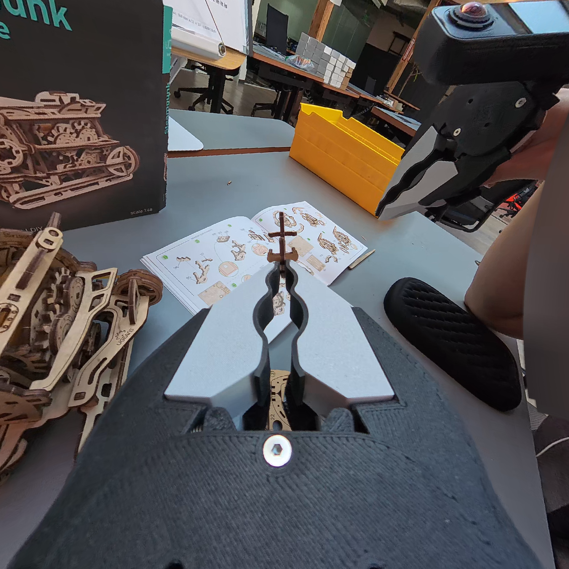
Of pixel (x=329, y=309) and pixel (x=482, y=434), which sits deeper in the scene?
1: pixel (x=329, y=309) 2: pixel (x=482, y=434)
2: pixel (x=482, y=434)

How far does the camera sit from pixel (x=184, y=252)?
1: 452 mm 2: 241 mm 3: 129 mm
2: 241 mm

Say whether pixel (x=121, y=214) sits closer to the lens than pixel (x=332, y=111) does.
1: Yes 2: No
1: Yes

From this vantage point, how far off is pixel (x=273, y=251)?
1: 175 mm 2: 281 mm
2: 281 mm

If I drew a straight line from pixel (x=121, y=214) to pixel (x=273, y=251), how long would it be?
1: 249 mm 2: 104 mm 3: 161 mm
3: 161 mm

Say the depth of pixel (x=6, y=216).
1: 540 mm 2: 309 mm 3: 943 mm 4: 177 mm
4: 177 mm

